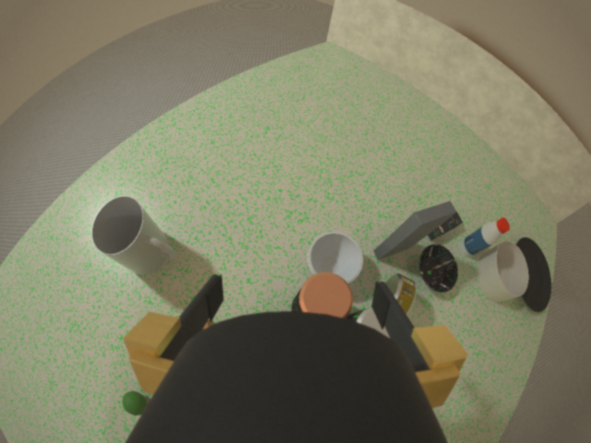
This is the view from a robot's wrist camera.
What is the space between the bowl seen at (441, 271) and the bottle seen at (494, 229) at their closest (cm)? 6.0
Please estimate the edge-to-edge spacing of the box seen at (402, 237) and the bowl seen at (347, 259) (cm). 4.7
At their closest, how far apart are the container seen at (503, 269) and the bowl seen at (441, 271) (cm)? 8.7
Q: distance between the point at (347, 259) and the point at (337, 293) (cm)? 14.0
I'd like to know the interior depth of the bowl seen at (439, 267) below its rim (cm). 2.2
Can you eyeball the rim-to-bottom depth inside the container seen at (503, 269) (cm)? 6.2
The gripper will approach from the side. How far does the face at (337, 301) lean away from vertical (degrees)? 90
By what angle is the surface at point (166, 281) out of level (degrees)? 0
